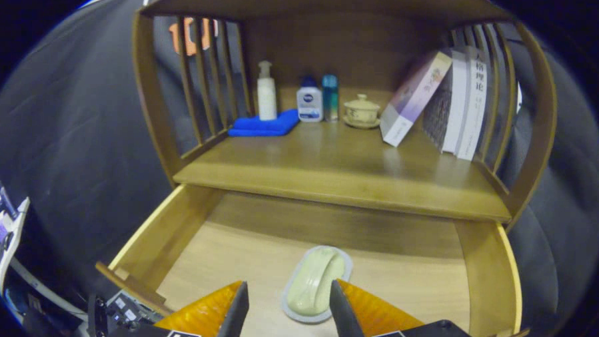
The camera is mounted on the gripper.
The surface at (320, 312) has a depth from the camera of 20 centimeters.
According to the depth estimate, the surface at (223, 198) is 44 centimeters from the camera.
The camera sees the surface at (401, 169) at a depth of 30 centimeters.
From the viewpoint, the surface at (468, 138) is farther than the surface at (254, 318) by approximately 9 centimeters.
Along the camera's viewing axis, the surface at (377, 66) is 44 centimeters out.
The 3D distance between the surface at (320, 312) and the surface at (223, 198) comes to 33 centimeters.
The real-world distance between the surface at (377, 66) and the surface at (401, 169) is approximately 32 centimeters.
